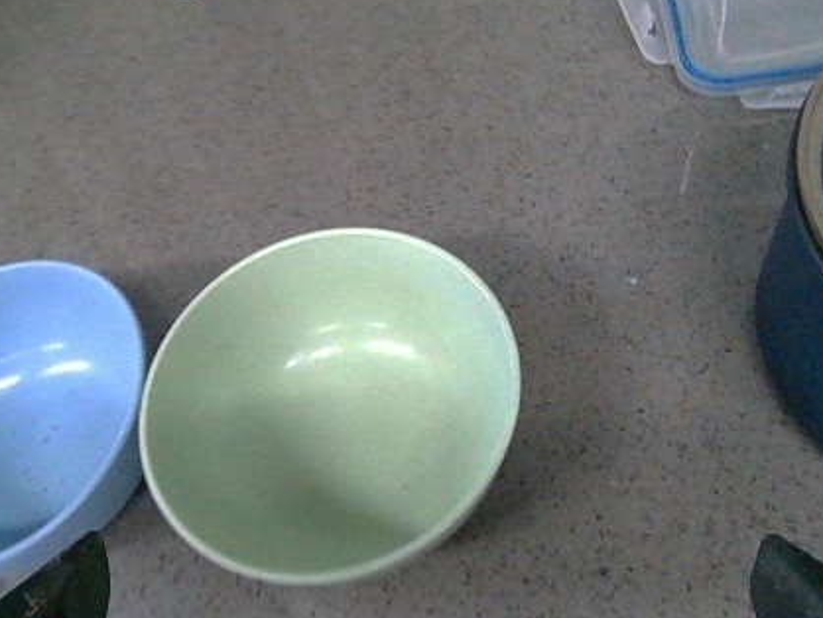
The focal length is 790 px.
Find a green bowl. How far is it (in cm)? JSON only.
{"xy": [331, 402], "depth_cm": 32.0}
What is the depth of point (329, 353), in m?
0.319
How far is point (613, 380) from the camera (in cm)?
30.0
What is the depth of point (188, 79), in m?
0.451
